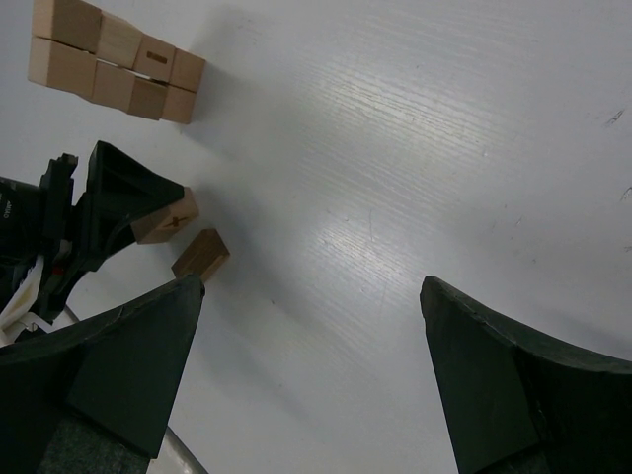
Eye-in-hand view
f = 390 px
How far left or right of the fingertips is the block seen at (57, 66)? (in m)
It comes to 0.175 m to the left.
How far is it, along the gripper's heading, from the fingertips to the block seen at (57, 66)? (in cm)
Around 16.8 cm to go.
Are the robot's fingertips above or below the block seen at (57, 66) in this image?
In the image, the robot's fingertips are below the block seen at (57, 66).
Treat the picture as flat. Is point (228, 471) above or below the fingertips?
In the picture, point (228, 471) is below the fingertips.
